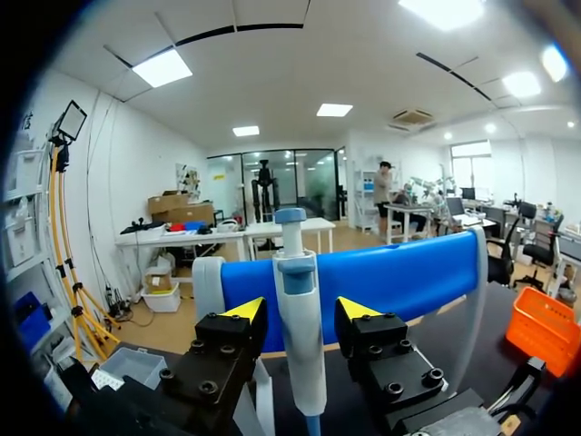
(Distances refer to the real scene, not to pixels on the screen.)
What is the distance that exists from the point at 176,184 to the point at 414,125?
5453mm

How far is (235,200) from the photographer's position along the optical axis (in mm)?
5625

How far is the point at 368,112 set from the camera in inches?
125.35

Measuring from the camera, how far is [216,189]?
5451mm

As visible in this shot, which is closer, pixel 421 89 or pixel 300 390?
pixel 300 390

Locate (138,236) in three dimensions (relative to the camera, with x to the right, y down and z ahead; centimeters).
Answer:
(-160.2, 8.8, 141.0)

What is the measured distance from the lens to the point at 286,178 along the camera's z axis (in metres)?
5.657

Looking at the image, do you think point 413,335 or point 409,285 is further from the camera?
point 413,335

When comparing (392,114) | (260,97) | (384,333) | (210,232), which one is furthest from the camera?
(392,114)

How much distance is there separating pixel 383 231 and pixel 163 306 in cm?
380.4

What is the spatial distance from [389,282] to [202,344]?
5.14 inches

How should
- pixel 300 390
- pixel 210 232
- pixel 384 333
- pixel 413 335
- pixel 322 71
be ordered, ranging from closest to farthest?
pixel 384 333 → pixel 300 390 → pixel 413 335 → pixel 210 232 → pixel 322 71

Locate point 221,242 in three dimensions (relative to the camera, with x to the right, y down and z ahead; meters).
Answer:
(-0.665, 0.122, 1.544)

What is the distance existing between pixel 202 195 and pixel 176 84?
358.9 centimetres

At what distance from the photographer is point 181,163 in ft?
11.559

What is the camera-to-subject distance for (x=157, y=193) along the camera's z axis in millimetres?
2636

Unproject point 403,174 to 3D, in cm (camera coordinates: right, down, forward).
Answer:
(271.5, -139.2, 443.7)

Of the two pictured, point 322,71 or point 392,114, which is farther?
point 392,114

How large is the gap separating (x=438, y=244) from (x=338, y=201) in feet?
19.365

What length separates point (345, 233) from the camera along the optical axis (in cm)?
434.7

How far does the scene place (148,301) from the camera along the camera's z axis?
54.42 inches

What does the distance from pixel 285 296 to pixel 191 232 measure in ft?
5.879

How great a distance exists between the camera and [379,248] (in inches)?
5.56
